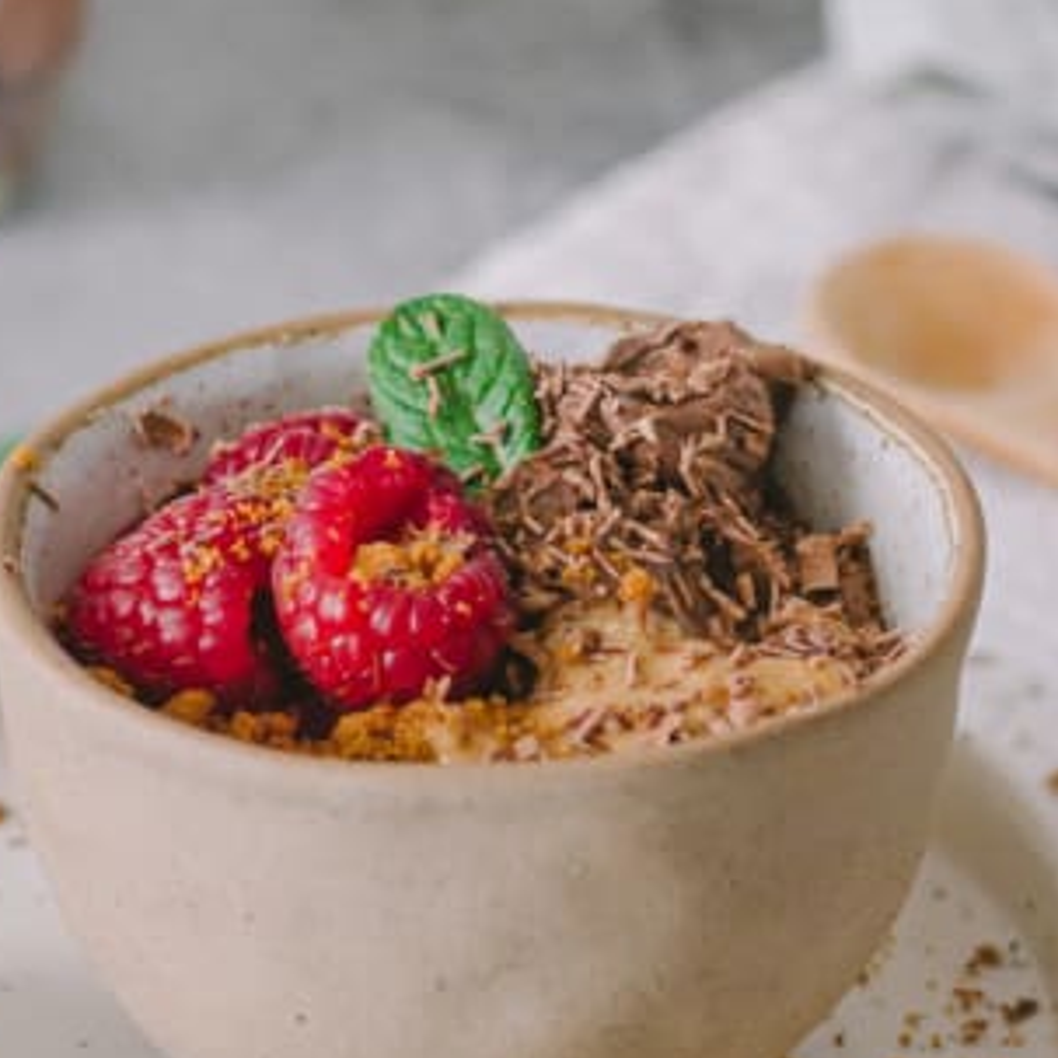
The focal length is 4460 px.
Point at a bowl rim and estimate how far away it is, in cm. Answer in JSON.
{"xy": [378, 776], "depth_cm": 35.7}
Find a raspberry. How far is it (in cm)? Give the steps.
Location: (389, 581)
Endpoints: (361, 452), (413, 696)
Apparent size = sqrt((413 - 361)**2 + (696 - 452)**2) = 249 px
Real size ~ 2.1 cm
Distance = focal length * real size / apparent size = 4460 * 2.1 / 249 = 37.6 cm
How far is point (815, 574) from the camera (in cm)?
39.5
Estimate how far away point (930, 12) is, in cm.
62.5
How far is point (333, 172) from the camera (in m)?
0.640
